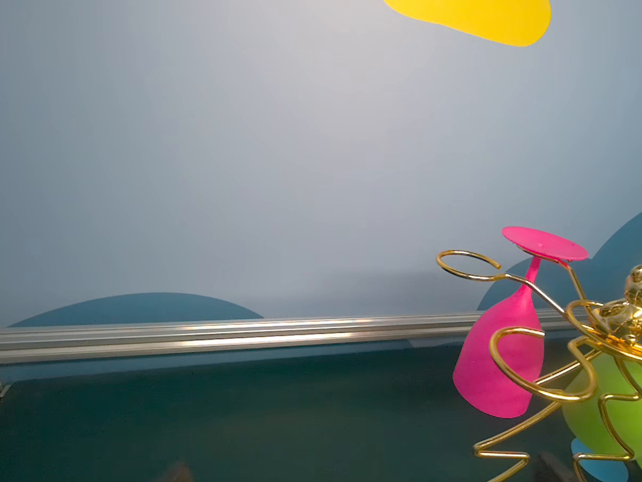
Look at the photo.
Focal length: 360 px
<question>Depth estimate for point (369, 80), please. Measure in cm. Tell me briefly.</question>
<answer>Roughly 46.9 centimetres from the viewpoint.</answer>
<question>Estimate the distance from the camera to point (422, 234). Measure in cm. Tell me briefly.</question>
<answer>57.3 centimetres from the camera.</answer>
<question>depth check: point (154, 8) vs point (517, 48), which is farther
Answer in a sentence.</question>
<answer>That's point (517, 48).</answer>
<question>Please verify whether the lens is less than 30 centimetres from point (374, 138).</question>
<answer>no</answer>
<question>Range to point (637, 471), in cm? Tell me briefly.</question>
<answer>Roughly 45.0 centimetres from the viewpoint.</answer>
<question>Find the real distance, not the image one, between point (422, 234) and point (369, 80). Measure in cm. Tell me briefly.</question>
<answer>About 23.2 centimetres, straight-line.</answer>
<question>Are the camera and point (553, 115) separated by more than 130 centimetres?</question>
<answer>no</answer>
